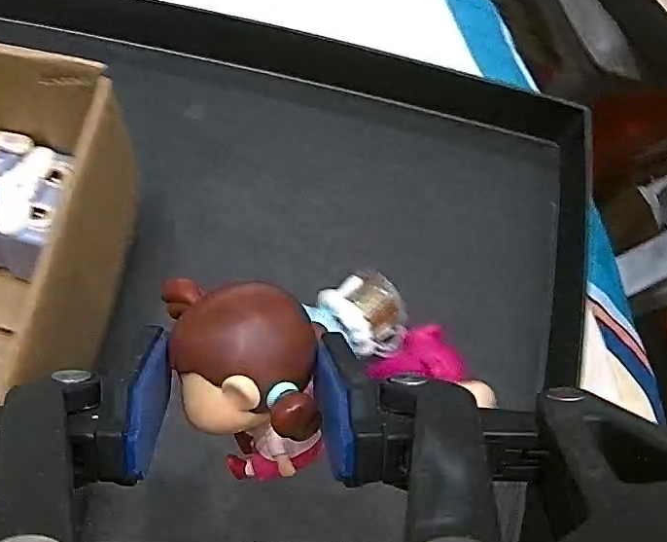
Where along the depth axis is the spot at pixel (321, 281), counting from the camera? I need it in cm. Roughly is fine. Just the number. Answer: 33
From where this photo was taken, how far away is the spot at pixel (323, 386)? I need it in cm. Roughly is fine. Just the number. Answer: 13
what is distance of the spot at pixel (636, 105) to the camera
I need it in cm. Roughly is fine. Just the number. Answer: 60
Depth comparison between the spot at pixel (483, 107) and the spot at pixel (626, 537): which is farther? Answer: spot at pixel (483, 107)
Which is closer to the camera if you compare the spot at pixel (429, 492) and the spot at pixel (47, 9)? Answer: spot at pixel (429, 492)
